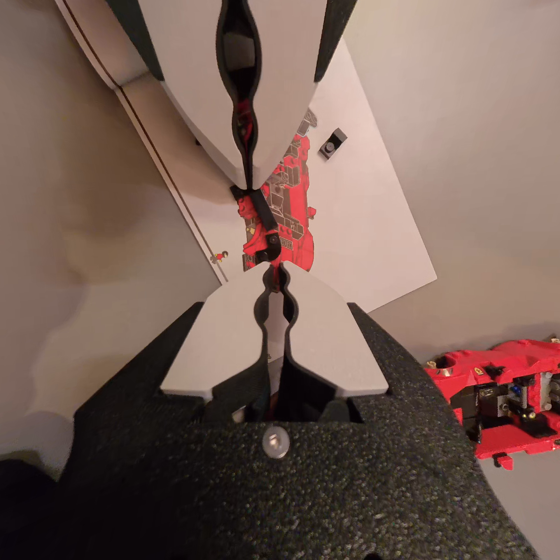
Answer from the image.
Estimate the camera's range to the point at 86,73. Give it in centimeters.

about 12.5 cm

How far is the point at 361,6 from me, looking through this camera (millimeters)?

about 130 mm

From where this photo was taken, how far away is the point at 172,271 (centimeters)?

about 14.3 cm

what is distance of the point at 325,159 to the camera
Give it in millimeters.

about 140 mm

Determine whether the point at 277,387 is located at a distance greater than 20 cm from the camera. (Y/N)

N

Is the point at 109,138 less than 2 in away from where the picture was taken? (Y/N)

N

